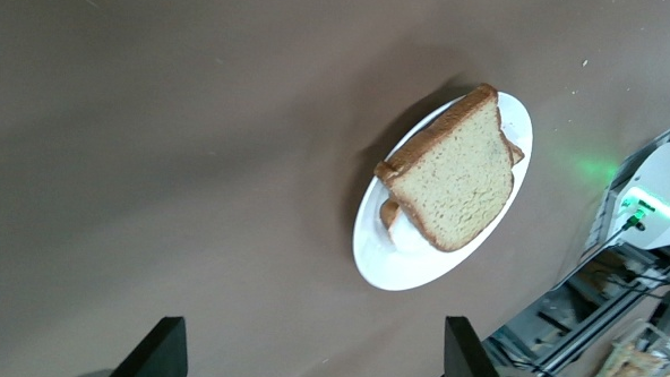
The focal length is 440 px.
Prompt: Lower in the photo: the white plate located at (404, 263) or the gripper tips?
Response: The gripper tips

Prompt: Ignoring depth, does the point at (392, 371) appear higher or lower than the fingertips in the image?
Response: Lower

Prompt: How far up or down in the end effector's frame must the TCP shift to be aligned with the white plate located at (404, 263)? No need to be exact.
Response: Down by 71 mm

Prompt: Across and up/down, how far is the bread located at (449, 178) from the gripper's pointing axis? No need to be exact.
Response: Right by 96 mm, up by 30 mm

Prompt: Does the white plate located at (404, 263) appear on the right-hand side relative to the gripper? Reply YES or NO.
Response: YES

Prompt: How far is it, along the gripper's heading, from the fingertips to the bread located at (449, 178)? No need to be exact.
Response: Approximately 196 mm

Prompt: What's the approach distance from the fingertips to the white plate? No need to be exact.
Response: Approximately 289 mm

